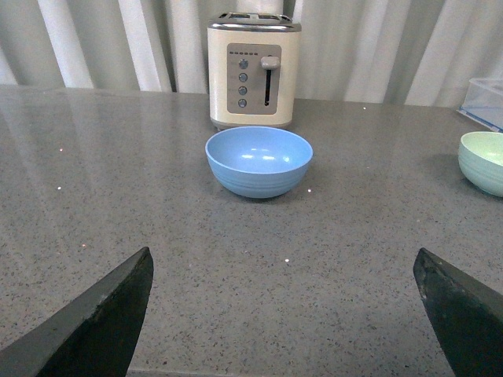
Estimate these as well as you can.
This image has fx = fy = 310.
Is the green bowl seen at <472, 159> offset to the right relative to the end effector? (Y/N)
Y.

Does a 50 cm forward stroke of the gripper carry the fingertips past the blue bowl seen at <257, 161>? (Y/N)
Y.

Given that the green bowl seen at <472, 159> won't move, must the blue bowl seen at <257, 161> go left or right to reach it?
Right.

